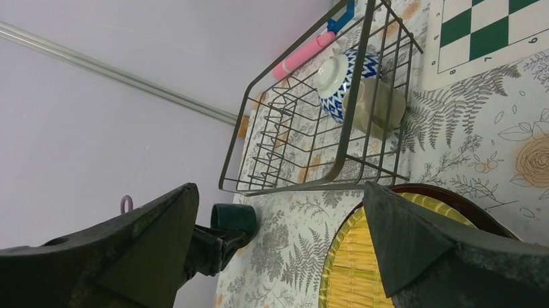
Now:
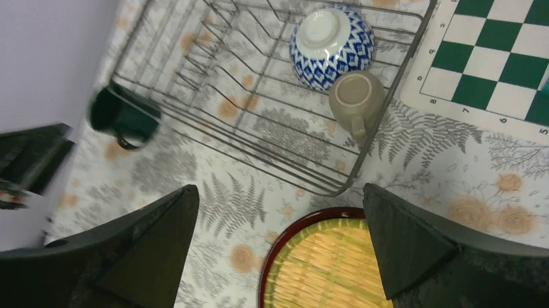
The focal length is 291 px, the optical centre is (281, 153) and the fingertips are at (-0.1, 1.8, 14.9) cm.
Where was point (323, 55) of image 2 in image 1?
[335, 89]
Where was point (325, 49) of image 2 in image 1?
[334, 84]
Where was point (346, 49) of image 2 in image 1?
[349, 74]
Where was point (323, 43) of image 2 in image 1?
[329, 80]
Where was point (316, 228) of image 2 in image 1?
[348, 226]
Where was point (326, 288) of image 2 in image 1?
[373, 291]
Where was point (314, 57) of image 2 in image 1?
[330, 94]
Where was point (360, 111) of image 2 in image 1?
[361, 108]
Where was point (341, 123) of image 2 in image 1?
[360, 129]
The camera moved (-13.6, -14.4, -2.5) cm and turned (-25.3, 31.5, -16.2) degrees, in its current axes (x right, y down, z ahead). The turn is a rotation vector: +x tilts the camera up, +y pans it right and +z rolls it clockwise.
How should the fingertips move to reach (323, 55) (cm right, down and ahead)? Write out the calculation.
Same point in image 1: (335, 89)
Lens distortion: small
Without the rotation = (335, 89) rotated by (25.3, -31.5, 16.2) degrees = (206, -81)
Parallax in y = -81 − 55 = -136 px
Pixels from centre = -81 − 153 = -234 px
Depth = (focal length × move down − pixels from centre × move ahead) / parallax = (291 × (-14.4) − (-234) × (-2.5)) / (-136) = (-4190.4 − 585) / (-136) = -4775.4 / (-136) = 35.1 cm
Right of the camera = (x − centre x) × depth / focal length = (323 − 281) × 35.1 / 291 = 5.1 cm
Down from the camera = (y − centre y) × depth / focal length = (55 − 153) × 35.1 / 291 = -11.8 cm
Offset = (right, down, depth) − fingertips = (5.1, -11.8, 35.1) − (-0.1, 1.8, 14.9) = (5.2, -13.6, 20.2) cm
Is that point where the fingertips would close? no
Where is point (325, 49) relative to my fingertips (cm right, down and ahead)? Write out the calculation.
Same point in image 1: (334, 84)
Lens distortion: small
Without the rotation = (334, 84) rotated by (25.3, -31.5, 16.2) degrees = (206, -89)
Parallax in y = -89 − 49 = -138 px
Pixels from centre = -89 − 153 = -242 px
Depth = (focal length × move down − pixels from centre × move ahead) / parallax = (291 × (-14.4) − (-242) × (-2.5)) / (-138) = (-4190.4 − 605) / (-138) = -4795.4 / (-138) = 34.7 cm
Right of the camera = (x − centre x) × depth / focal length = (325 − 281) × 34.7 / 291 = 5.2 cm
Down from the camera = (y − centre y) × depth / focal length = (49 − 153) × 34.7 / 291 = -12.4 cm
Offset = (right, down, depth) − fingertips = (5.2, -12.4, 34.7) − (-0.1, 1.8, 14.9) = (5.3, -14.2, 19.8) cm
Is that point where the fingertips would close? no
